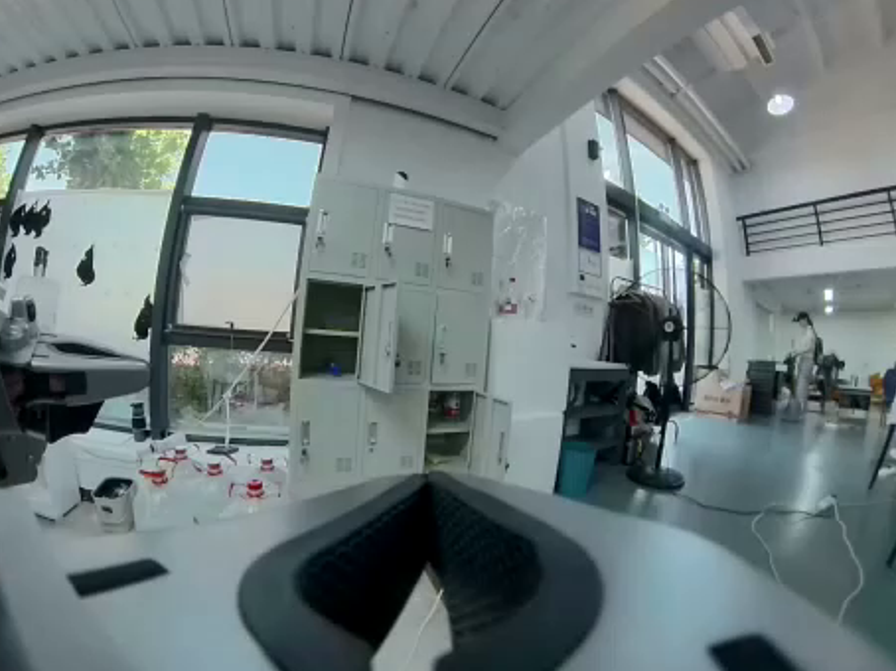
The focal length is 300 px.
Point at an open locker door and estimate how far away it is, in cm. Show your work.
Pixel: (383, 338)
Opposite edges: (376, 389), (381, 286)
Size in pixels = sqrt((381 - 376)^2 + (389 - 286)^2) = 103 px
True size ≈ 40.5 cm
Depth = focal length * true size / size in pixels = 300 * 40.5 / 103 = 118.0 cm
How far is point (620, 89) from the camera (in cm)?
298.9
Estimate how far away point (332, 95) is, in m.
1.581
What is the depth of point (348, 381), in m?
1.234
